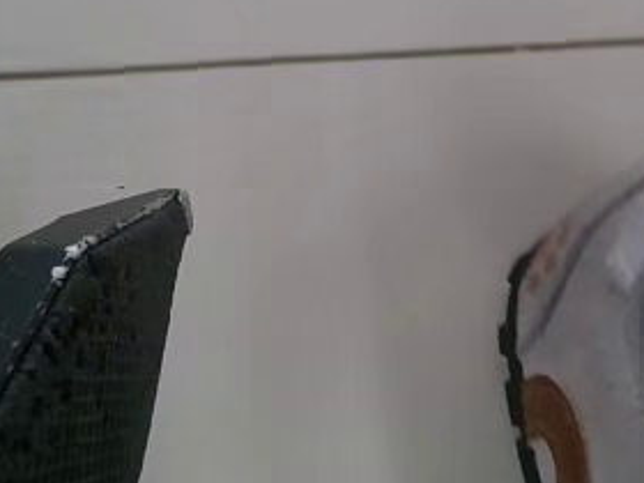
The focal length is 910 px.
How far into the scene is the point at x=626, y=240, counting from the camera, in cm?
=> 12.6 cm
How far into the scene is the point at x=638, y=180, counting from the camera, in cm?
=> 13.1 cm
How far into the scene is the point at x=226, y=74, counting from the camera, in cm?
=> 18.5 cm
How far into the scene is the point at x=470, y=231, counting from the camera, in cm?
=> 17.4 cm
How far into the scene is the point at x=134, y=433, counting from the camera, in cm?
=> 8.8 cm
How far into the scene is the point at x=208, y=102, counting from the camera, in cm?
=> 18.3 cm
